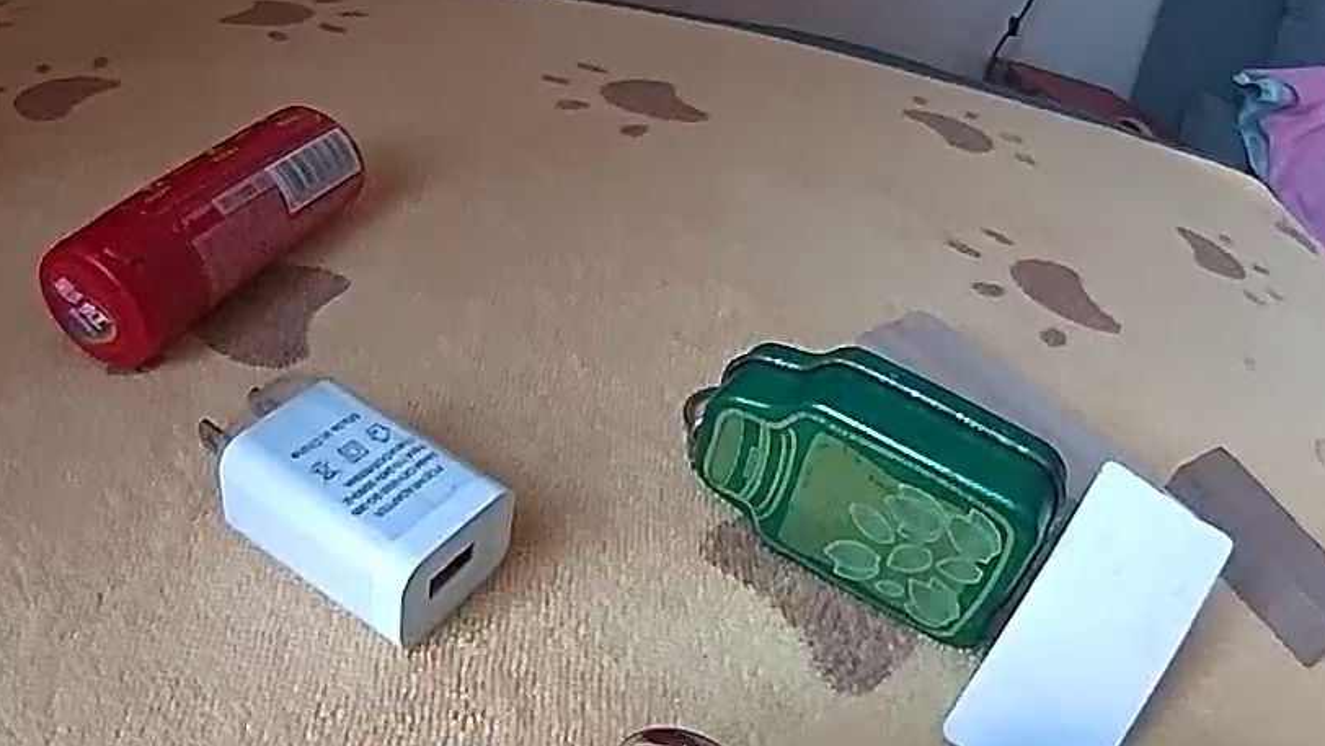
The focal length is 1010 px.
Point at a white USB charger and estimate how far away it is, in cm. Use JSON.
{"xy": [348, 497], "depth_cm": 15.6}
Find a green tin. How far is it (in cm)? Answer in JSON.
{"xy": [883, 482], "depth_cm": 17.0}
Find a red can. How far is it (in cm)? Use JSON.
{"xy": [167, 253], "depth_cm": 19.1}
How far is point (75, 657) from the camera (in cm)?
14.7
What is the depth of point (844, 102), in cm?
40.7
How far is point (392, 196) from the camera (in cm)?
27.1
